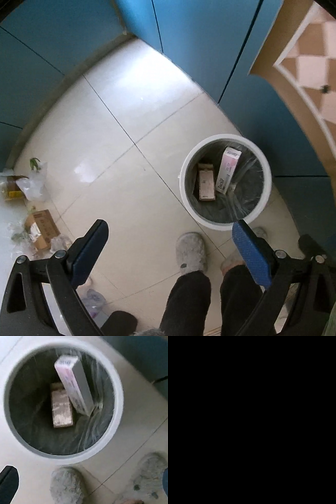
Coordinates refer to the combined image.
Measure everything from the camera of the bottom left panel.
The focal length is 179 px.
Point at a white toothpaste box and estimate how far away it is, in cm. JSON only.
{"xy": [76, 384], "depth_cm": 38.7}
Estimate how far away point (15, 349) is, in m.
0.577
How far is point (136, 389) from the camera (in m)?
0.558
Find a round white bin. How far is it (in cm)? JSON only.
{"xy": [114, 383], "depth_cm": 30.6}
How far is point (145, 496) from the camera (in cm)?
53.6
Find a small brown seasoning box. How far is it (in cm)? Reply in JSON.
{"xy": [62, 409], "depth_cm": 47.8}
